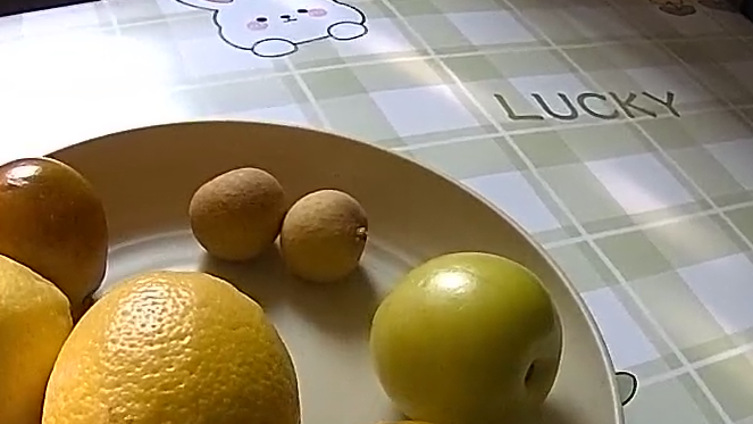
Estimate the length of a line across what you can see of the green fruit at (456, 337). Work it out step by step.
Physical size ≈ 4.5 cm
Edges: (379, 306), (554, 377)
Size in the image = √((554 − 379)² + (377 − 306)²) = 189 px
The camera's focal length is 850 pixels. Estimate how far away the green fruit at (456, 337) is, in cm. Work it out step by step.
Depth = focal length × physical size ÷ size in the image = 850 × 4.5 ÷ 189 = 20.2 cm
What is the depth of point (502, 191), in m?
0.300
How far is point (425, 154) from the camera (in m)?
0.309
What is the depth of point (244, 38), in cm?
35.1
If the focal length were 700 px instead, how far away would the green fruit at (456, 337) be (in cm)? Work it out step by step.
Depth = focal length × physical size ÷ size in the image = 700 × 4.5 ÷ 189 = 16.7 cm
